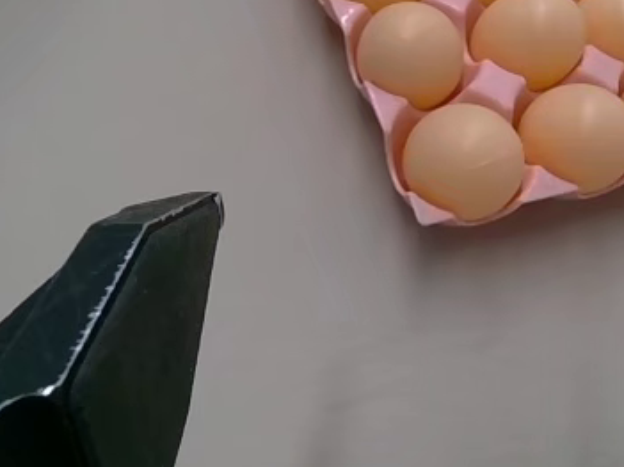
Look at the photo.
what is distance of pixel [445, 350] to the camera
~21.9 centimeters
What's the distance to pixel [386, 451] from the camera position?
~20.2 centimeters
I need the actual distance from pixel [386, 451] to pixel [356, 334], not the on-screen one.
~3.6 centimeters
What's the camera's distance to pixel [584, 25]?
~24.9 centimeters
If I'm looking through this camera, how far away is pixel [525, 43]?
~24.5 centimeters
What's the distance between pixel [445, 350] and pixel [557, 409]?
~3.8 centimeters
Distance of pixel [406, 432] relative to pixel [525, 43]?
~14.2 centimeters
